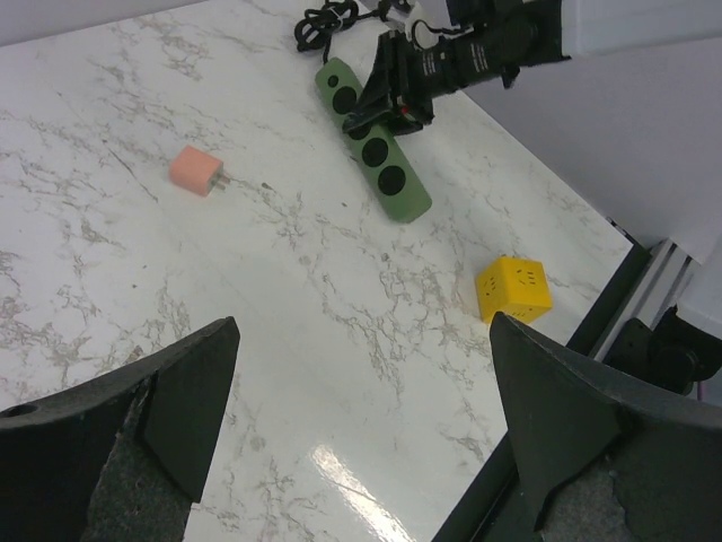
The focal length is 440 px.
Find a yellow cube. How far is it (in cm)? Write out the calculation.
Position in the image: (512, 287)
Edges: (477, 289), (548, 289)
Apparent size = 548 - 477 = 71 px
Physical size: about 7.9 cm
Distance = focal length * physical size / apparent size = 440 * 7.9 / 71 = 49.0 cm
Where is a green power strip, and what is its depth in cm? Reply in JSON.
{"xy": [397, 186], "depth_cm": 52.9}
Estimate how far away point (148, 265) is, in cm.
43.3
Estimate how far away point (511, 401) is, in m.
0.128
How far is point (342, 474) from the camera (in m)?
0.394
